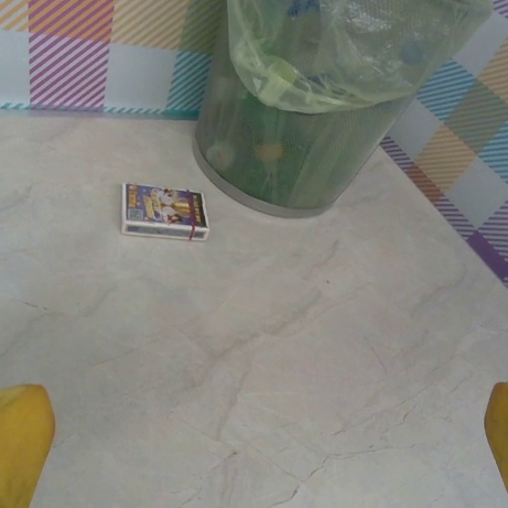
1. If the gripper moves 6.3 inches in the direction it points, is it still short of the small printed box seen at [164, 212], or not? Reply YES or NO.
YES.
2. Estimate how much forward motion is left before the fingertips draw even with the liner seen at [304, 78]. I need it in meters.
0.351 meters along the approach axis.
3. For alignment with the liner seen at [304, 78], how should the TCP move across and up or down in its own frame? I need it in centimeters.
In the gripper's frame, pointing the fingers straight at the liner seen at [304, 78] calls for a shift of 3.6 centimeters to the right and 3.6 centimeters up.
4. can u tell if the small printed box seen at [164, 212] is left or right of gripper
For the small printed box seen at [164, 212], it's left.
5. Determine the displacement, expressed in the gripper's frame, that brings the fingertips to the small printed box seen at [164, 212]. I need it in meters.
In the end effector's frame, the offset from the fingertips to the small printed box seen at [164, 212] is 0.103 meters to the left, 0.093 meters down and 0.347 meters forward.
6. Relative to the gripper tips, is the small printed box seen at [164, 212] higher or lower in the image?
The small printed box seen at [164, 212] is higher in the image.
